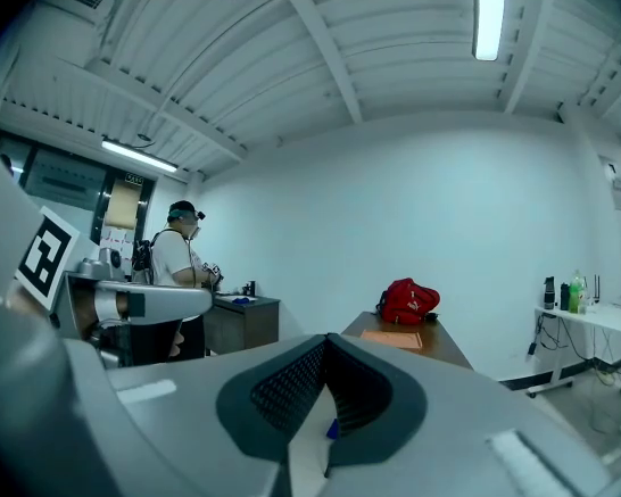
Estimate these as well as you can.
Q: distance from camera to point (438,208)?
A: roughly 1.15 m
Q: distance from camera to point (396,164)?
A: roughly 1.37 m
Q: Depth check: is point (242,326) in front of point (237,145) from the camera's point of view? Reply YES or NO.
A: YES
